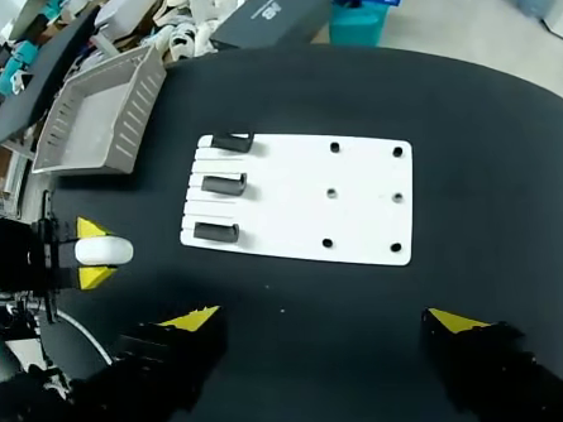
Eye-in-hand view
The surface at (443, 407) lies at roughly 0.235 m from the camera.
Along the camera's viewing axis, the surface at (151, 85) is 0.415 m out.
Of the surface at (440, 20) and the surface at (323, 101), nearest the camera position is the surface at (323, 101).
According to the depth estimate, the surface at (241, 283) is 0.330 m from the camera.
